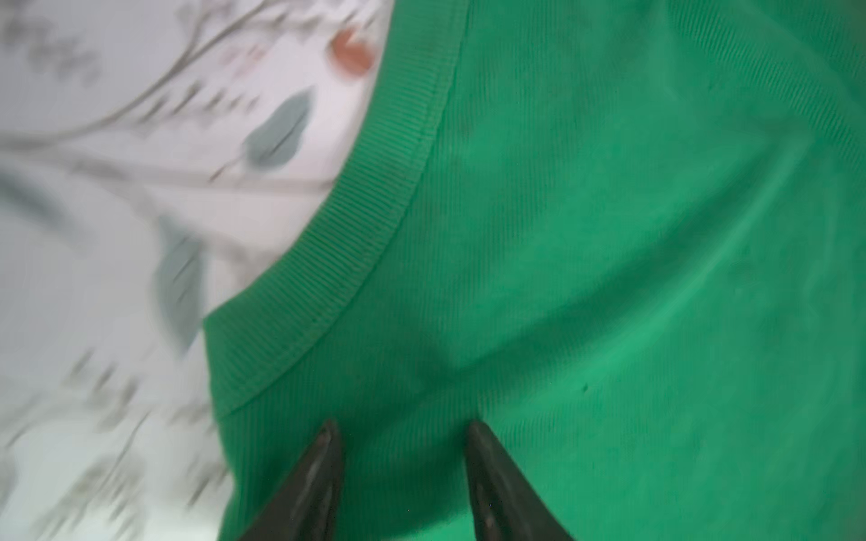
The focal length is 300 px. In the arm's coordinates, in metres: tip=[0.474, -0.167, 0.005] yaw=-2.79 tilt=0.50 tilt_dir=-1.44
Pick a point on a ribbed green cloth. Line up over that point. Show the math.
Ribbed green cloth: pixel (575, 262)
Where the gripper would land: (405, 442)
Error right in the image ≈ 0.060 m
Error up in the image ≈ 0.054 m
Image right, in the arm's axes = (cos(yaw), sin(yaw)) = (cos(-2.79), sin(-2.79)) = (-0.939, -0.344)
Image up, in the arm's axes = (-sin(yaw), cos(yaw)) = (0.344, -0.939)
Move = error right · image right + error up · image up = 0.060 · (-0.939, -0.344) + 0.054 · (0.344, -0.939) = (-0.038, -0.071) m
Target = tip + move = (0.474, -0.167) + (-0.038, -0.071) = (0.436, -0.238) m
Length of the move = √((-0.038)² + (-0.071)²) = 0.081 m
Lined up before the move (within 0.02 m)? 0.081 ≥ 0.02, so no
